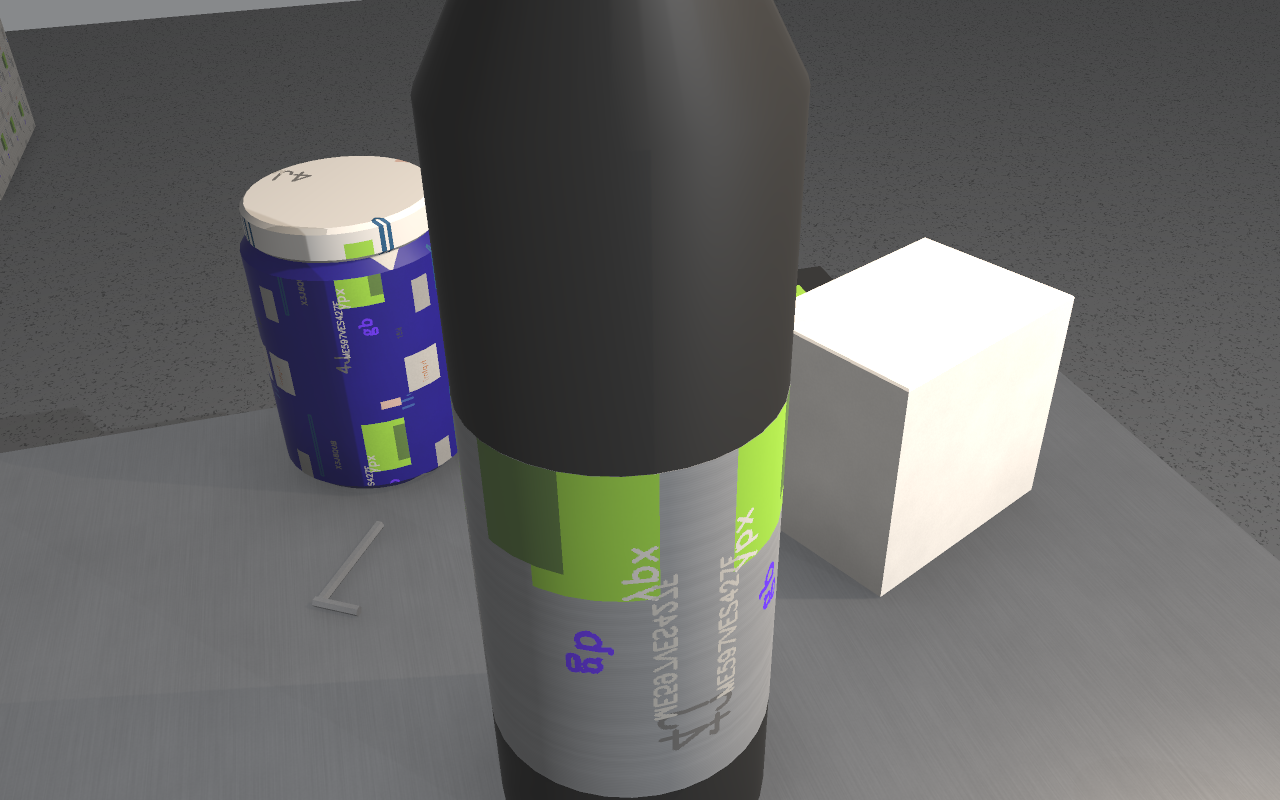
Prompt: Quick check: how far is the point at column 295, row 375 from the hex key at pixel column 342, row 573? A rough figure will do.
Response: Roughly 3 in.

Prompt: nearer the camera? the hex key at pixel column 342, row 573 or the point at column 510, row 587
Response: The point at column 510, row 587.

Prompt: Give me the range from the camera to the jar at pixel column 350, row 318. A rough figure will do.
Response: Roughly 18 in.

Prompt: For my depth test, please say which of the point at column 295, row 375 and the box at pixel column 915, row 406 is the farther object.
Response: The point at column 295, row 375.

